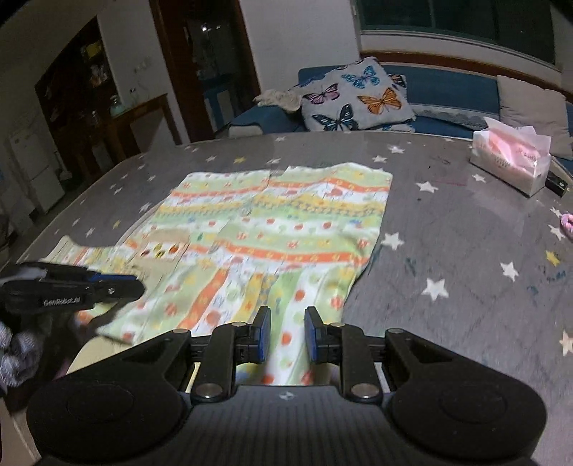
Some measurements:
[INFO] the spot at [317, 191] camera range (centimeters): 31.6
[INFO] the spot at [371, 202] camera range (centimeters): 28.5
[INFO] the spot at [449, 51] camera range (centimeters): 140.8
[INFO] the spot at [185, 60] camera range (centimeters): 193.1
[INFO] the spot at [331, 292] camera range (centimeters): 19.3
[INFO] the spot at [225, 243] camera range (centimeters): 28.6
